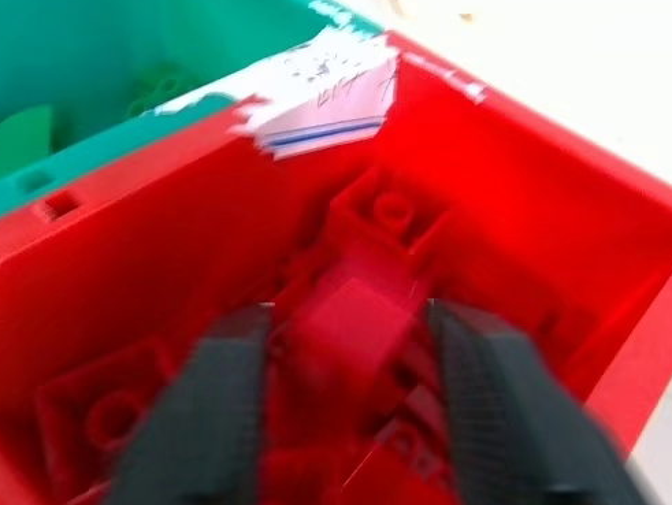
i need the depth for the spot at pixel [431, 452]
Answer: Estimated at 13.9 cm.
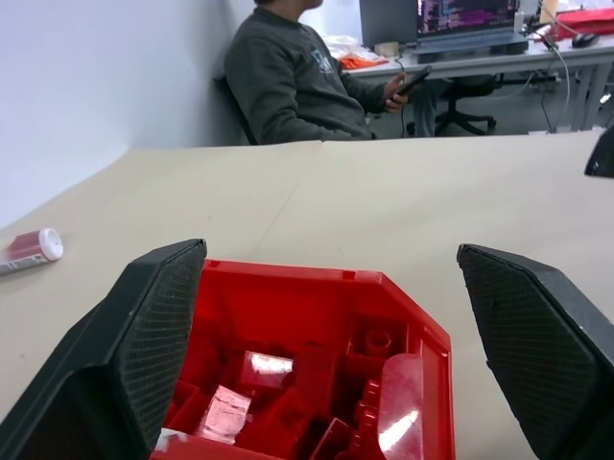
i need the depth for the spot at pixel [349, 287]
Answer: Estimated at 22.3 cm.
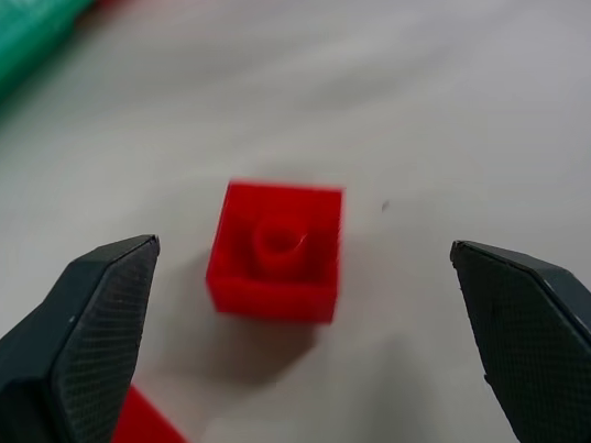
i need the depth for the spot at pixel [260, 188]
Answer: Estimated at 12.3 cm.
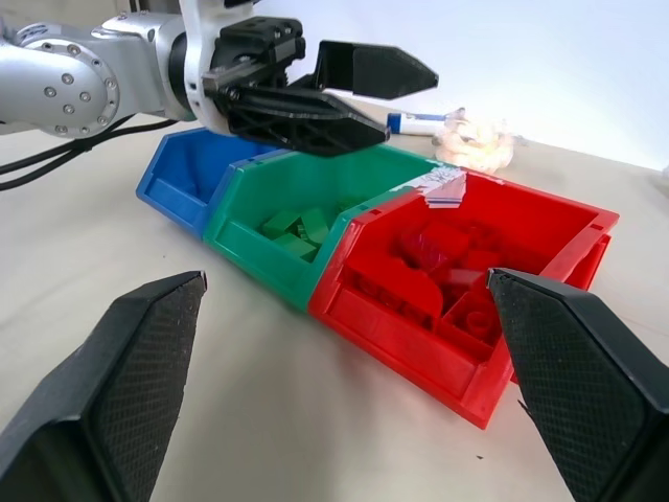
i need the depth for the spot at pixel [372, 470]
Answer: Estimated at 20.3 cm.
